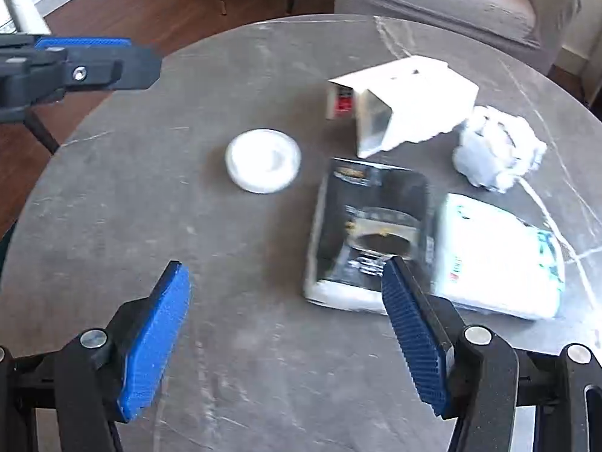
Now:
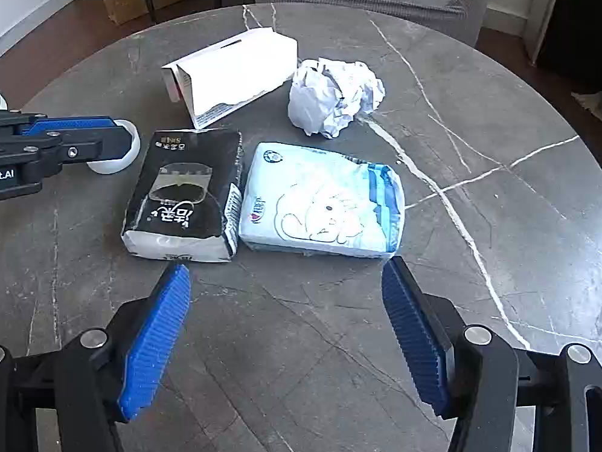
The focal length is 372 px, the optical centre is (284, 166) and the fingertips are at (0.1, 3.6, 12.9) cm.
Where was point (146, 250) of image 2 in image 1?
[335, 301]
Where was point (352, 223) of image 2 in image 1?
[527, 288]
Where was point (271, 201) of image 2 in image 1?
[466, 260]
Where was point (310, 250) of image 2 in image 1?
[490, 310]
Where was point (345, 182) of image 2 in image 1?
[521, 245]
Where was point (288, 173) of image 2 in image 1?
[478, 231]
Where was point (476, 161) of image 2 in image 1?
[599, 230]
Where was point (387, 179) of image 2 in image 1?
[549, 246]
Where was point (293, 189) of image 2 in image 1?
[484, 249]
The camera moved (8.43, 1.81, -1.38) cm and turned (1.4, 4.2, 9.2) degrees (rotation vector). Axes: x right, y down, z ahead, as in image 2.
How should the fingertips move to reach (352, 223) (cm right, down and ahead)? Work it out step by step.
Match in image 1: (527, 288)
Lens distortion: too large to triangulate
Depth by eye ≈ 16.0 cm
Right of the camera = (x - centre x) * depth / focal length = (352 - 284) * 16.0 / 372 = 2.9 cm
Down from the camera = (y - centre y) * depth / focal length = (223 - 166) * 16.0 / 372 = 2.5 cm
From the fingertips = (right, down, depth) - fingertips = (2.9, 2.5, 16.0) - (0.1, 3.6, 12.9) = (2.8, -1.1, 3.1) cm
Between the fingers? no
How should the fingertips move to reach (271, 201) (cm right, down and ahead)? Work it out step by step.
Match in image 1: (466, 260)
Lens distortion: too large to triangulate
Depth by eye ≈ 16.8 cm
Right of the camera = (x - centre x) * depth / focal length = (271 - 284) * 16.8 / 372 = -0.6 cm
Down from the camera = (y - centre y) * depth / focal length = (201 - 166) * 16.8 / 372 = 1.6 cm
From the fingertips = (right, down, depth) - fingertips = (-0.6, 1.6, 16.8) - (0.1, 3.6, 12.9) = (-0.7, -2.0, 3.9) cm
Between the fingers? no
